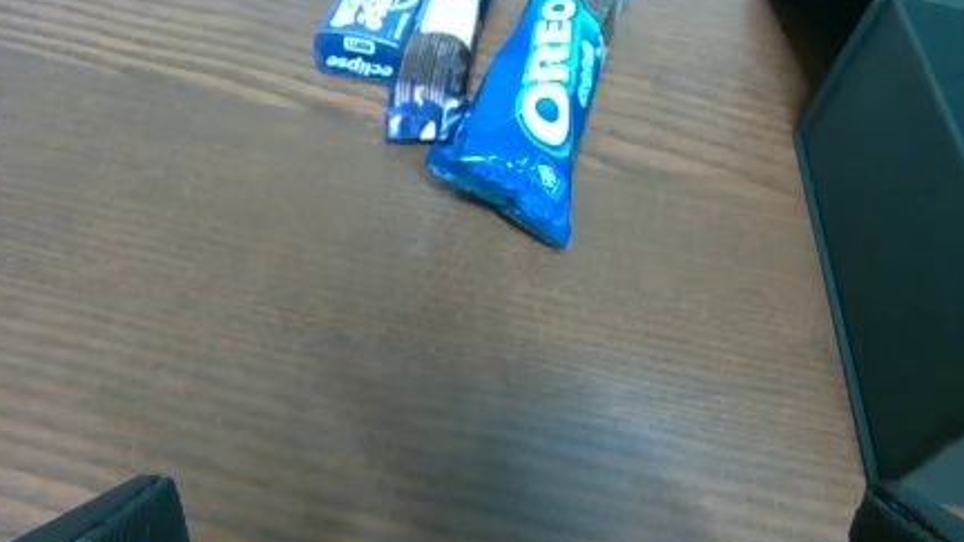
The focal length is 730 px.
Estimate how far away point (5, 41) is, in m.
0.303
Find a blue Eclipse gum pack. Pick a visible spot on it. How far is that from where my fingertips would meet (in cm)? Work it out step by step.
Where the fingertips would meet: pixel (505, 518), depth ≈ 9.5 cm
Blue Eclipse gum pack: pixel (360, 41), depth ≈ 30.7 cm
Forward = object depth - fingertip depth = 30.7 - 9.5 = 21.2 cm
Right of the fingertips ≈ -6.4 cm
Down from the fingertips ≈ -12.8 cm
Straight-line distance = sqrt(forward^2 + right^2 + down^2) = sqrt(21.2^2 + (-6.4)^2 + (-12.8)^2) = 25.6 cm
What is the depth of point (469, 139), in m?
0.264
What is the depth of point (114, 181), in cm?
26.7
